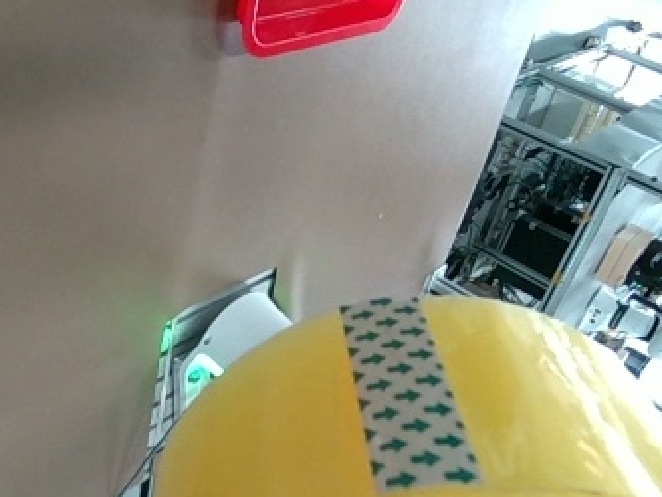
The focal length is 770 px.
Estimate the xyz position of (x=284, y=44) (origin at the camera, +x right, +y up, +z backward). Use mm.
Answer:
(-47, 196, -763)

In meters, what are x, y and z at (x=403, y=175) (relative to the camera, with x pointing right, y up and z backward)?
(0.107, 0.111, -1.223)

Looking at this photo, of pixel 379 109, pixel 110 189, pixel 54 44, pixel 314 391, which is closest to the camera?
pixel 314 391

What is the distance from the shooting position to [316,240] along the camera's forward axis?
1.078 meters

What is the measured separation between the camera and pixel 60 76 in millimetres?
580

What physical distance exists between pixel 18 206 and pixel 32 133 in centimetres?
6.2

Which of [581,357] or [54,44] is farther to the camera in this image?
[54,44]

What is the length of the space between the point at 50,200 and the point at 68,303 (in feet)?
0.401

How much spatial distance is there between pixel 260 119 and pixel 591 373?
73.1cm

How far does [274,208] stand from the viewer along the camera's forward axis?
94.2 cm

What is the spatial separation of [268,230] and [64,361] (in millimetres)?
318

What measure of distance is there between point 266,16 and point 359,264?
55.8 centimetres

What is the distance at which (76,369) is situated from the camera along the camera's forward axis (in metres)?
0.761

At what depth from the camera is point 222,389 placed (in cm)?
13.6

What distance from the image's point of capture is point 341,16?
85.3 cm

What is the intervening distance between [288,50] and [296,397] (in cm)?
68.9

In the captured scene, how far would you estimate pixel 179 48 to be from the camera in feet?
2.221

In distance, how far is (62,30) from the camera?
563 mm

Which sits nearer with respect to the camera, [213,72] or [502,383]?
[502,383]

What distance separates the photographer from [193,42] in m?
0.689

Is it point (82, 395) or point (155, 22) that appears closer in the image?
point (155, 22)

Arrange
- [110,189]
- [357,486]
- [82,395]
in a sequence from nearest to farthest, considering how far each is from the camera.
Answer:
[357,486] < [110,189] < [82,395]

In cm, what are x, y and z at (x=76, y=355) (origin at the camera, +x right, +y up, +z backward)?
(-26.0, -10.8, -75.3)
